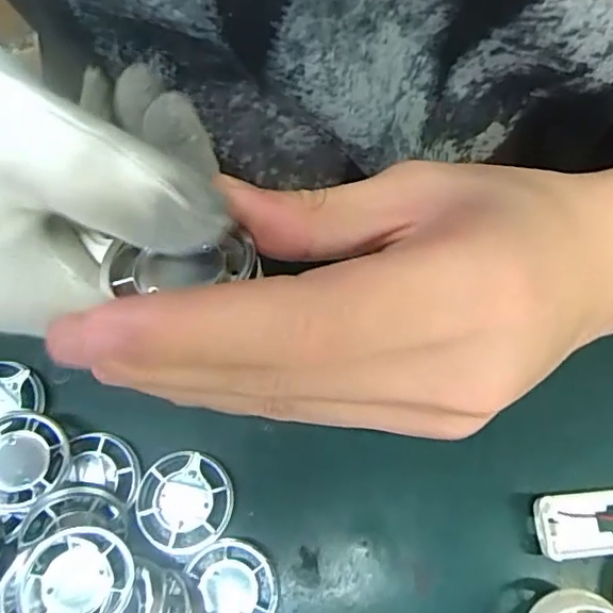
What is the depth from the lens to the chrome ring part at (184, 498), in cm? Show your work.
Edges: (182, 451), (182, 558)
Physical size across the line of sight ≈ 4.4 cm
Size in pixels = 558 − 451 = 107 px
Focal length ≈ 620 px
Distance from the camera = focal length × physical size ÷ size in pixels = 620 × 4.4 ÷ 107 = 25.5 cm
